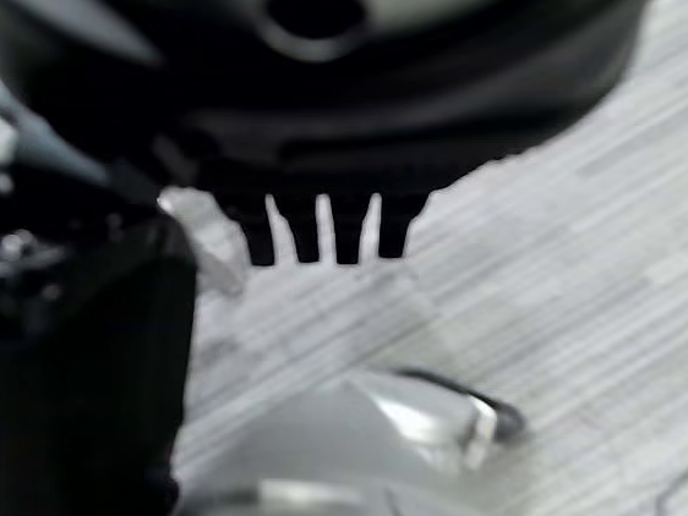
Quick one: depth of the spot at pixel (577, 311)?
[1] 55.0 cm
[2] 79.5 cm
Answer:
[1]
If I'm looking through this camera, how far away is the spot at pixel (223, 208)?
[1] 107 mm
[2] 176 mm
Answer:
[1]
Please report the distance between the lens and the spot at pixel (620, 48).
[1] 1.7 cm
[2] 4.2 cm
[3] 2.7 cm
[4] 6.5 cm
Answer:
[4]
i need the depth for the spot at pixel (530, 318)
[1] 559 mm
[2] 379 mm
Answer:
[1]
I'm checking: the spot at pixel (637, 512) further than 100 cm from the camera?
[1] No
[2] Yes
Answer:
[1]
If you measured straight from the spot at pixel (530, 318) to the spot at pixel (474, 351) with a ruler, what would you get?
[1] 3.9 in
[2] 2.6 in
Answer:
[1]
